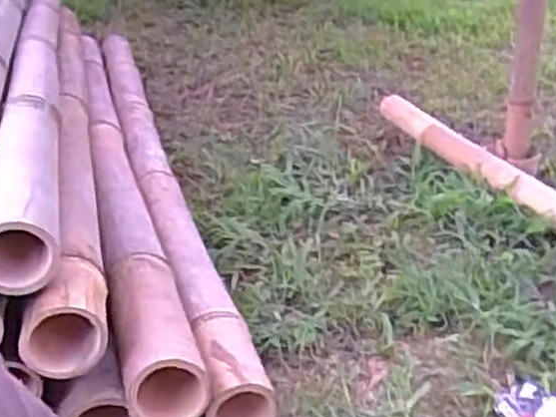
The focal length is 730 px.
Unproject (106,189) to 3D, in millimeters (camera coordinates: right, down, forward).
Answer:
(-258, -29, 1122)

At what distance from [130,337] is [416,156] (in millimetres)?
881

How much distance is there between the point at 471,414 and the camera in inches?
32.78

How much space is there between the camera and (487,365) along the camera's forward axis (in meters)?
0.923

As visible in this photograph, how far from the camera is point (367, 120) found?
5.831 ft

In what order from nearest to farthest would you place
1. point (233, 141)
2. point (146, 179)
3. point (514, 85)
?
point (146, 179), point (514, 85), point (233, 141)

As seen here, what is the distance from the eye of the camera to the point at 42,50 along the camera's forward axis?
148.1 centimetres

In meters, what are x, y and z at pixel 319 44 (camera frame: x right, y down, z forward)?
(0.143, -0.554, 2.484)

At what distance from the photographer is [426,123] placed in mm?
1606

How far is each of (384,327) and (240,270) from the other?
0.269 m

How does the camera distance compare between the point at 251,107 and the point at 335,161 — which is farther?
the point at 251,107

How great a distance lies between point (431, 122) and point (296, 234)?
0.491 m

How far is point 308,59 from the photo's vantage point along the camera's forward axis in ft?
7.500

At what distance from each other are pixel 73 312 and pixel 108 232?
0.349 m

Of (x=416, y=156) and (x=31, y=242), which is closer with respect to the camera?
(x=31, y=242)

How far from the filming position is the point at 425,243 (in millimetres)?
1225

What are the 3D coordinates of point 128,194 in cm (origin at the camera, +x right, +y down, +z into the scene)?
(-22.2, -2.1, 110.3)

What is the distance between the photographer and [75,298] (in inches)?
28.57

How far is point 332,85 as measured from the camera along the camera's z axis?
2.041 metres

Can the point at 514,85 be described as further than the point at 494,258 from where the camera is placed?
Yes

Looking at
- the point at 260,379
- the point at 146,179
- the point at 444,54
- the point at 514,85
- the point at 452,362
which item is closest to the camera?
the point at 260,379

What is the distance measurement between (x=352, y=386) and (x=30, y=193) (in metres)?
0.438

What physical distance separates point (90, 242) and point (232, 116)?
1.090m
